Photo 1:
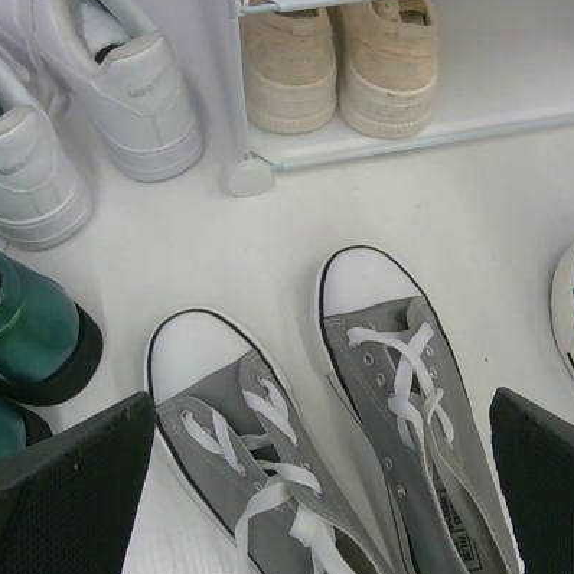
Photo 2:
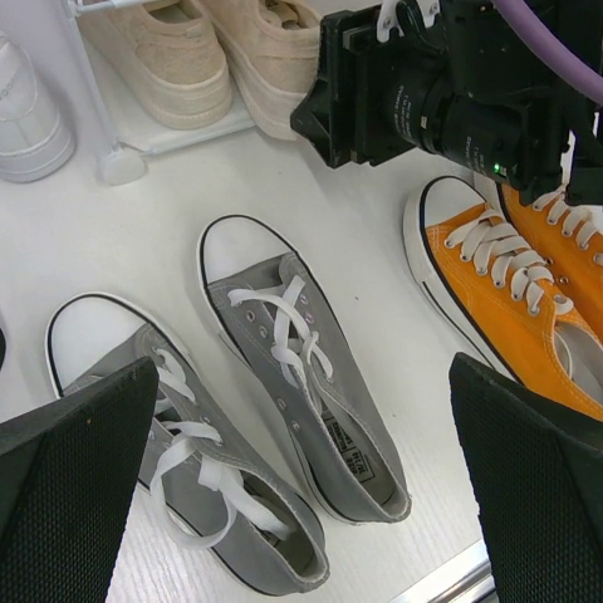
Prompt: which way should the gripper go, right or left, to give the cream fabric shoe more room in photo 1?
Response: Left.

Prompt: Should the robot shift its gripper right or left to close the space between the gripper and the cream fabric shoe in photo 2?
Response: Left.

